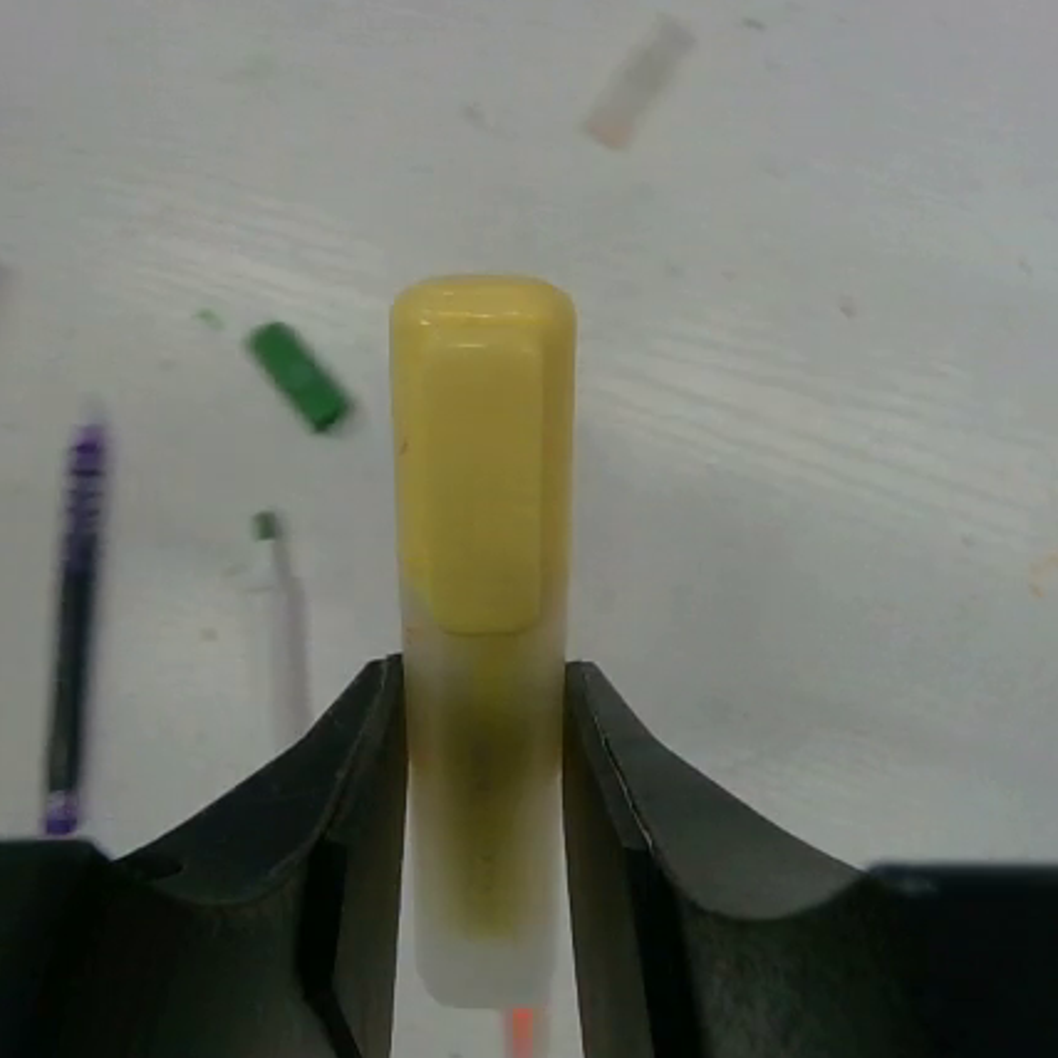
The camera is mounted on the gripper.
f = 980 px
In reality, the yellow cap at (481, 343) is 22 mm wide.
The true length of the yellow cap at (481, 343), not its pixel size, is 44 mm.
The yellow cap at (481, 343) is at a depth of 114 mm.
